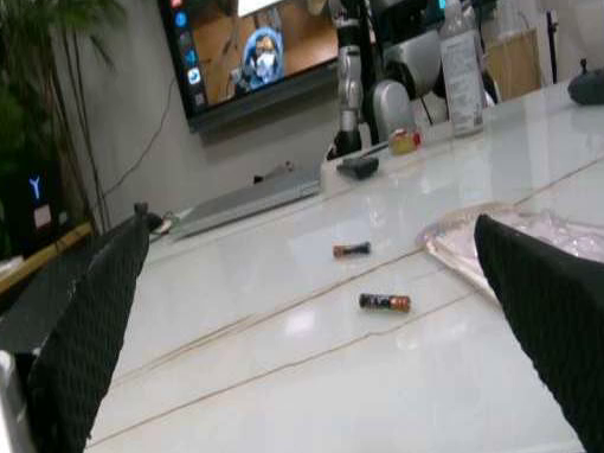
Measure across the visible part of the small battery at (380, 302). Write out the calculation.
True size ~ 4.2 cm
Opposite edges: (359, 301), (410, 304)
Size in pixels = sqrt((410 - 359)**2 + (304 - 301)**2) = 51 px
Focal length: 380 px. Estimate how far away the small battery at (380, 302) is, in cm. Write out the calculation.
Distance = focal length * true size / size in pixels = 380 * 4.2 / 51 = 31.3 cm
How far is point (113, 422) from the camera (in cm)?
31.0
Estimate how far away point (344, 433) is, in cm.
22.6
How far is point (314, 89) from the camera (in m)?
2.396
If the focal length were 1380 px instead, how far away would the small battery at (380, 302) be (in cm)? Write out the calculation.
Distance = focal length * true size / size in pixels = 1380 * 4.2 / 51 = 113.6 cm
